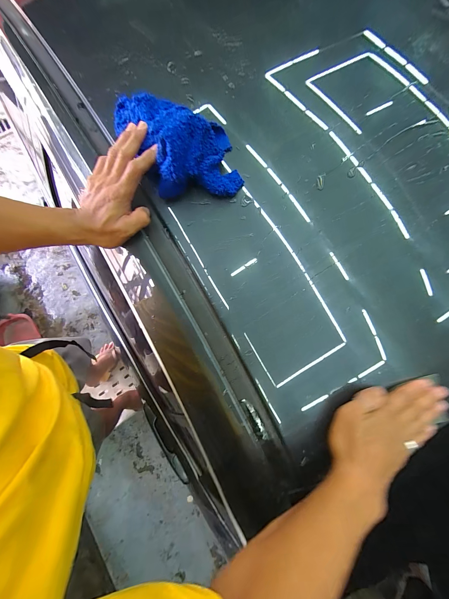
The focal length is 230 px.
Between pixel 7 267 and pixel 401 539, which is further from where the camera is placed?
pixel 7 267

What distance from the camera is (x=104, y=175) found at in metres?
0.349

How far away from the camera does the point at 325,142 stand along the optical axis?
3.317ft

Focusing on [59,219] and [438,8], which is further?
[438,8]

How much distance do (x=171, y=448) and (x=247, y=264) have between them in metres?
0.764

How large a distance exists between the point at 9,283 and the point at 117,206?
7.405 ft

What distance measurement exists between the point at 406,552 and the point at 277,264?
1.239m

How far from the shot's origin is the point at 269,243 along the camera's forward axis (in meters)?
1.021

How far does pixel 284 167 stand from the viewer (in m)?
1.180

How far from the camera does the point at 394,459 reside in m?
0.287

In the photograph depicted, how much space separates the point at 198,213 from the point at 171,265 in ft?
2.153

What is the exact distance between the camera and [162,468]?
155.5cm

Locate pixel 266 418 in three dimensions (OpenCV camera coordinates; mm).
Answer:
(59, 169, 331)

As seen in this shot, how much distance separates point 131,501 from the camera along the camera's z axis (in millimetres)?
1475

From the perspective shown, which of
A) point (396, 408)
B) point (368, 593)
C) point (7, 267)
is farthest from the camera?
point (7, 267)

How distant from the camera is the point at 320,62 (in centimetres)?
125.8

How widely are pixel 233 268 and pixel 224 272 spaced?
5.2 centimetres

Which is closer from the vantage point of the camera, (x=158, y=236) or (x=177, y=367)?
(x=158, y=236)

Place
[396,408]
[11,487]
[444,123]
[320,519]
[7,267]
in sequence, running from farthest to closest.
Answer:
1. [7,267]
2. [444,123]
3. [396,408]
4. [320,519]
5. [11,487]

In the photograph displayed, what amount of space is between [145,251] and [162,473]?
1.728 metres

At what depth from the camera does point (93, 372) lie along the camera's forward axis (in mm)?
1177

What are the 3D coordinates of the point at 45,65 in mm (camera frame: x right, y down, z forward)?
(-353, -462, 458)

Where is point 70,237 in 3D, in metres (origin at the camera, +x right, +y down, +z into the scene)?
(-0.224, -0.090, 0.338)
